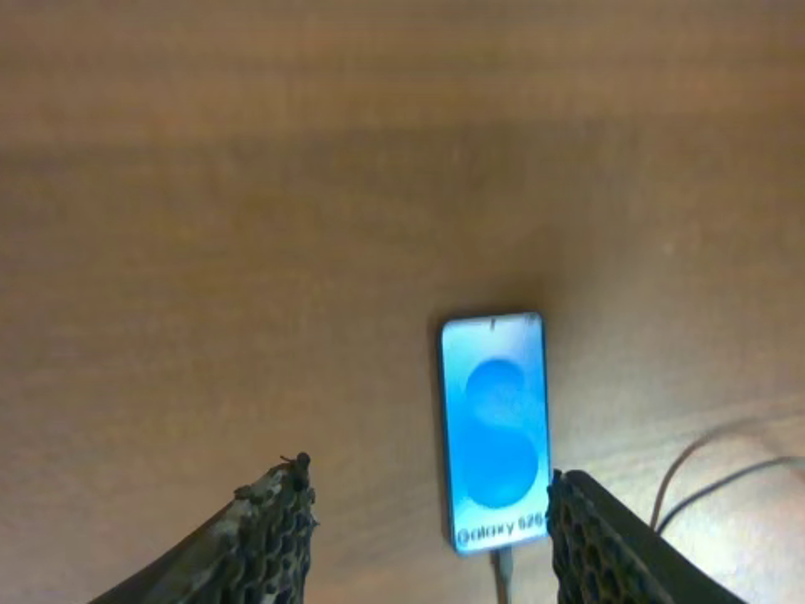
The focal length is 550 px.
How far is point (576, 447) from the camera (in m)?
0.395
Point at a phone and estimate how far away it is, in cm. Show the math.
Pixel: (492, 353)
Endpoints: (490, 316), (501, 545)
Apparent size = sqrt((501 - 490)^2 + (545 - 316)^2) = 229 px
Real size: about 15.7 cm
Distance from the camera = focal length * real size / apparent size = 550 * 15.7 / 229 = 37.7 cm
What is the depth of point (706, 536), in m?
0.439
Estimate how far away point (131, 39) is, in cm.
29.4
